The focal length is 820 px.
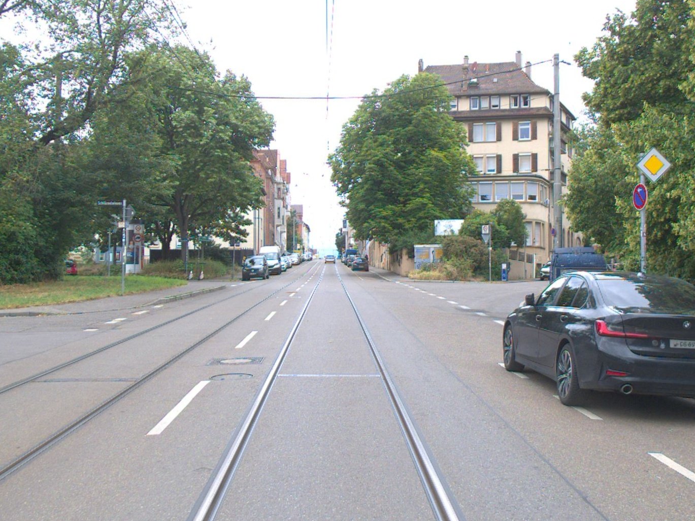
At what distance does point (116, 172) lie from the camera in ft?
108

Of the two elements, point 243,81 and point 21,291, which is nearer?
point 21,291

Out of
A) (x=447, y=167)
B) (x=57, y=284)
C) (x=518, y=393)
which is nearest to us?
(x=518, y=393)

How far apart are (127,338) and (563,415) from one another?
10.0 metres

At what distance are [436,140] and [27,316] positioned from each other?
54988 mm

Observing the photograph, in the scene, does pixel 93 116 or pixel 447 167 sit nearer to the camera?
pixel 93 116

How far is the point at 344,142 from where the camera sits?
74768 mm

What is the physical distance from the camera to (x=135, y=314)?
2211 cm

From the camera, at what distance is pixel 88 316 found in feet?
72.3

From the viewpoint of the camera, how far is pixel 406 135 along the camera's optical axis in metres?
72.1

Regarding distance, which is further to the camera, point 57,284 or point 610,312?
point 57,284

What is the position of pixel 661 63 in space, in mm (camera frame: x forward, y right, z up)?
(21796, 8418, 5037)

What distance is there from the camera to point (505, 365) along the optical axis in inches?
484

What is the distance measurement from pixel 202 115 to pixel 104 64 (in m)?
25.8

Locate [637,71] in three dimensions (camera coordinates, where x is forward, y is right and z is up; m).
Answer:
(22.62, 8.05, 5.01)

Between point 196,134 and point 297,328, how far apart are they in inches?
1534

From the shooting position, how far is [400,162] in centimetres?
7252

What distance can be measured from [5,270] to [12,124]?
525cm

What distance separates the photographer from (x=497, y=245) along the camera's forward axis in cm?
6659

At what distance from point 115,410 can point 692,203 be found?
42.6 ft

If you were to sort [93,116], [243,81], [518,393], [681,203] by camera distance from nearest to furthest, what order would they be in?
[518,393]
[681,203]
[93,116]
[243,81]

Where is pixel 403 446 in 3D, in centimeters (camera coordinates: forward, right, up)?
(662, 45, -143)

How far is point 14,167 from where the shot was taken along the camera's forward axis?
91.7ft
